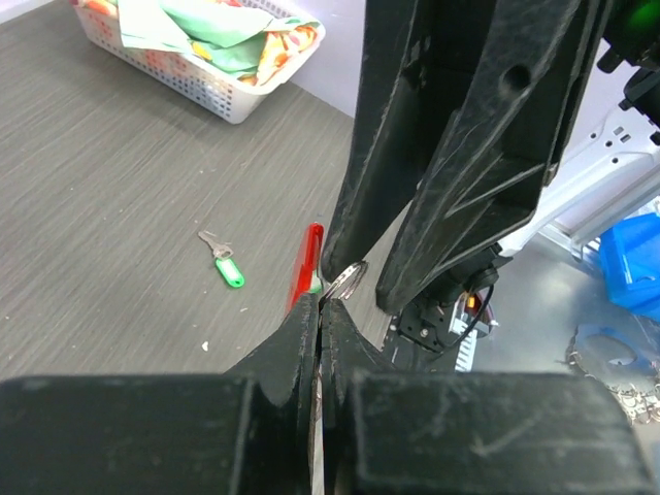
<question>Identify whichever of the spot at (551, 102) and the spot at (428, 382) lies farther from the camera.</question>
<answer>The spot at (551, 102)</answer>
<question>Identify whichever of the spot at (244, 161) and the spot at (389, 92) lies farther from the camera.</question>
<answer>The spot at (244, 161)</answer>
<question>Measure the spot at (551, 102) to the spot at (244, 161), straight line. No need to be exact.</question>
<answer>0.56 metres</answer>
